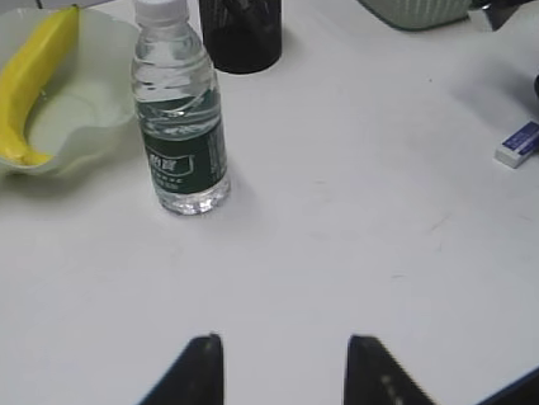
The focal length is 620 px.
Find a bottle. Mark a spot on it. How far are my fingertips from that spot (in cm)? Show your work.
Where the fingertips would meet: at (283, 397), depth ≈ 12.0 cm
Bottle: at (174, 80), depth ≈ 39.8 cm
Ahead = object depth − fingertip depth = 39.8 − 12.0 = 27.8 cm
Right of the fingertips ≈ -6.3 cm
Down from the fingertips ≈ -12.0 cm
Total distance = √(ahead² + right² + down²) = √(27.8² + (-6.3)² + (-12.0)²) = 30.9 cm
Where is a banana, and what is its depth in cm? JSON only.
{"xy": [13, 93], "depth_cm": 53.0}
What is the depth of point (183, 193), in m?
0.46
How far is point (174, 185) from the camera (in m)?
0.46
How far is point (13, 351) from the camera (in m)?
0.41
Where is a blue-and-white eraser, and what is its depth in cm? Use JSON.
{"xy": [518, 147], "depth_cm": 50.5}
